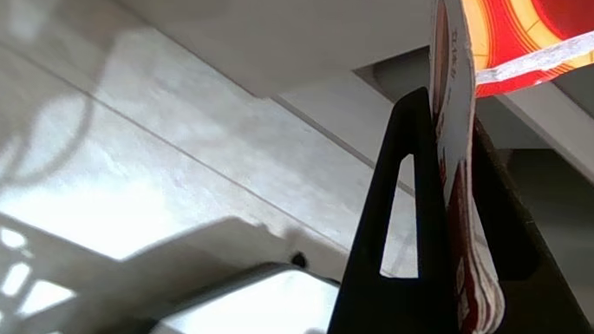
Depth to the surface at x=189, y=280, please.
34.5 inches
Does the surface at x=96, y=200 sit beyond the 20 inches mark from the camera? Return a boolean.
true
need distance the surface at x=362, y=14 to the surface at x=119, y=160
18.3 inches
Estimate the camera's range to the surface at x=512, y=155.
40.7 inches
For my depth test, please say which of the surface at x=362, y=14 and the surface at x=190, y=66 is the farther object.
the surface at x=190, y=66
Please compute the straight-line distance between the surface at x=189, y=280 and the surface at x=96, y=200.
6.9 inches
